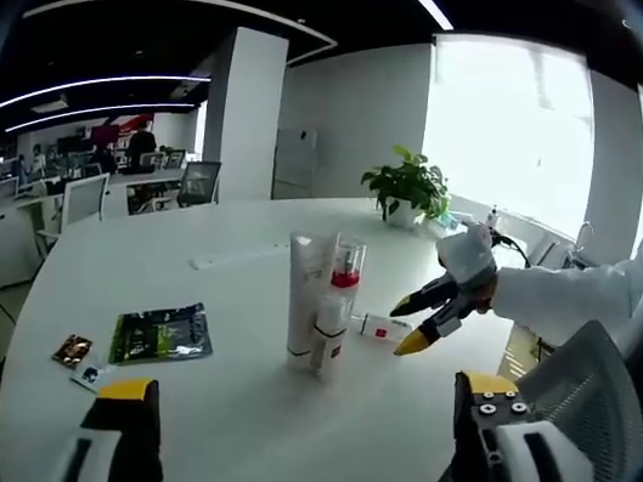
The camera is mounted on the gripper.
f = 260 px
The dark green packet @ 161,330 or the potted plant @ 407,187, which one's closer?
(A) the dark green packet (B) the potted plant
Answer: (A)
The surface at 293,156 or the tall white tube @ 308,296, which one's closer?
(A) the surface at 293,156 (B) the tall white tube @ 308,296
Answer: (B)
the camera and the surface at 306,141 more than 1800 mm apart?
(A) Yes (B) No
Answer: (A)
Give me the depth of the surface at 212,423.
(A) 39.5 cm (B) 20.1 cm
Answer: (B)
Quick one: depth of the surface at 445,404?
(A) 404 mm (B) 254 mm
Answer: (B)
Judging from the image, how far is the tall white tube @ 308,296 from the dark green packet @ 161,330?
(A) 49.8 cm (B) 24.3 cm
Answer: (B)
